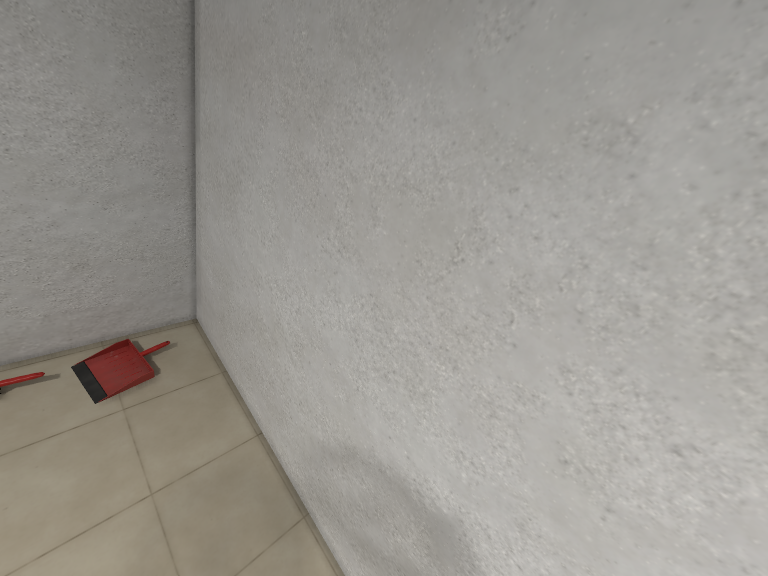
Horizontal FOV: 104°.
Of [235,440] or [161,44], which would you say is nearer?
[161,44]

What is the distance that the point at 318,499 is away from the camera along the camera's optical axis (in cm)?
111.2

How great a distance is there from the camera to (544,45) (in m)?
0.380

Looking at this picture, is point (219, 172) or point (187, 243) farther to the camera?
point (187, 243)

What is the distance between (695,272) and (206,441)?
159.3cm

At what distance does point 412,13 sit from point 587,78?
12.10 inches

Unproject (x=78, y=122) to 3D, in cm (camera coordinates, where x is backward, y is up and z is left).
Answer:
(-98.3, 53.9, 99.6)

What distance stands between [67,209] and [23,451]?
0.872m

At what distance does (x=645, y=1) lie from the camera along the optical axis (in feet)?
1.032

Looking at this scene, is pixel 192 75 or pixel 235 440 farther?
pixel 235 440

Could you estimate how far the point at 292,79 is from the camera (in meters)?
0.731

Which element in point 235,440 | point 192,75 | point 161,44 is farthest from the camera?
point 235,440

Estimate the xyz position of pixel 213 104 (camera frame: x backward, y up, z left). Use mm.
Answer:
(-1050, 639, 594)

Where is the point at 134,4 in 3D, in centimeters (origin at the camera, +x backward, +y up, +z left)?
(-91.4, 85.9, 75.6)

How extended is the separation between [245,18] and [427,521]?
1.373 meters

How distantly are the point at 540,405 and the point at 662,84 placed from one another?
432 millimetres

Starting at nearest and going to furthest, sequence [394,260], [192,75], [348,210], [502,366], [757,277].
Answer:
[757,277] → [502,366] → [394,260] → [348,210] → [192,75]

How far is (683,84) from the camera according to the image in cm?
30.8

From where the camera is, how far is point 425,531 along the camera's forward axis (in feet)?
2.396

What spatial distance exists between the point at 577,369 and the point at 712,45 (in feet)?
1.241

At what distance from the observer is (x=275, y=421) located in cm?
124.7

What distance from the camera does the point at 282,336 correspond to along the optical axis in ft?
3.431

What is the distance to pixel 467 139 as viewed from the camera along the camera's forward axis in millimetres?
470
